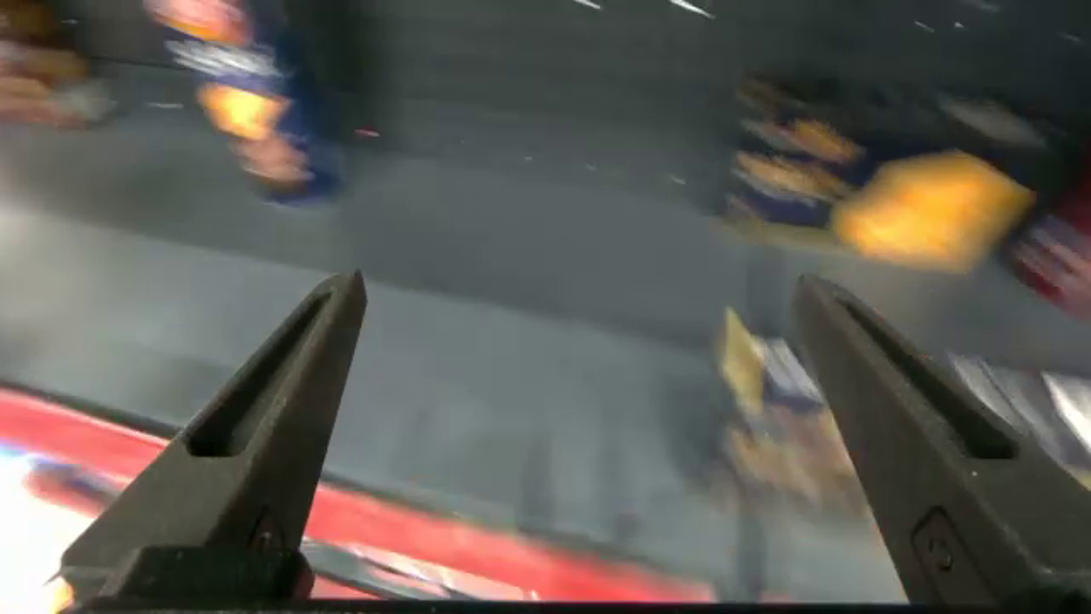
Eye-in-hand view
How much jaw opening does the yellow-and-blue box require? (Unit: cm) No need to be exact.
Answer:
Around 11cm across.
